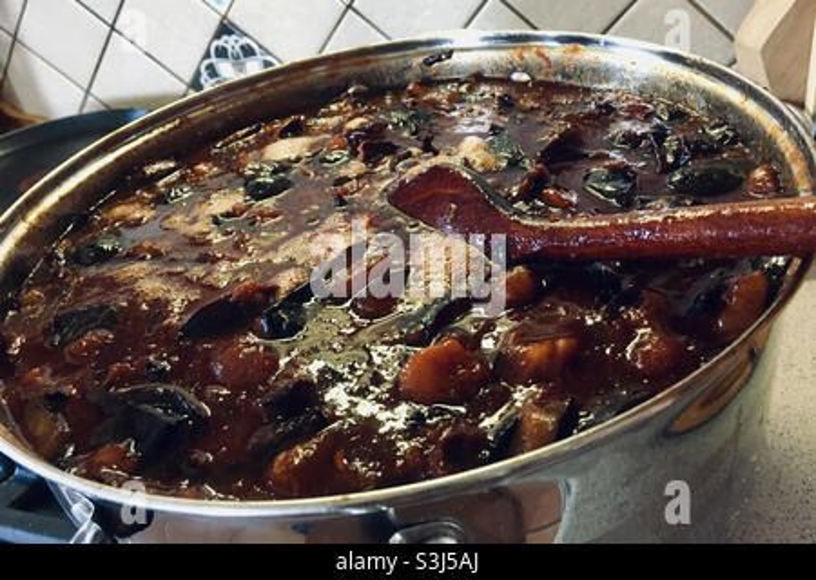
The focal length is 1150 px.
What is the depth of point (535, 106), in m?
0.620
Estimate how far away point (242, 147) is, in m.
0.637
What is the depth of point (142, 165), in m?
0.625
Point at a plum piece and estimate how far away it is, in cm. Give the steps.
Position in the image: (151, 419)
Edge pixels: (107, 419), (207, 419)
Size in the image = 207 - 107 = 100 px
Real size ~ 4.0 cm
Depth = focal length * real size / size in the image = 1150 * 4.0 / 100 = 46.0 cm
